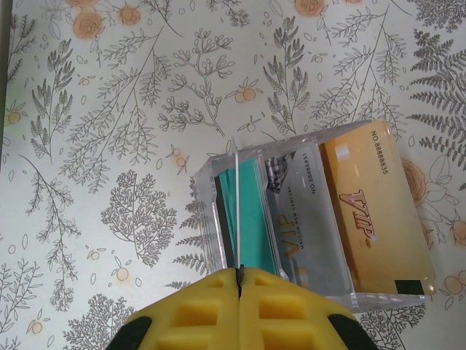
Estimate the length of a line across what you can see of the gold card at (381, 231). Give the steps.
Real span ≈ 9.2 cm
Opposite edges: (355, 129), (397, 293)
Apparent span = sqrt((397 - 355)^2 + (293 - 129)^2) = 169 px
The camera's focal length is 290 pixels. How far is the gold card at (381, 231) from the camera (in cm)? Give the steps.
Distance from the camera = focal length * real span / apparent span = 290 * 9.2 / 169 = 15.8 cm
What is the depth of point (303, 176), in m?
0.169
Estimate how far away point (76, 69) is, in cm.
24.8
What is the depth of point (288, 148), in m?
0.178
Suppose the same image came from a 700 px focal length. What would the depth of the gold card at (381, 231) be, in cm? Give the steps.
Distance from the camera = focal length * real span / apparent span = 700 * 9.2 / 169 = 38.1 cm
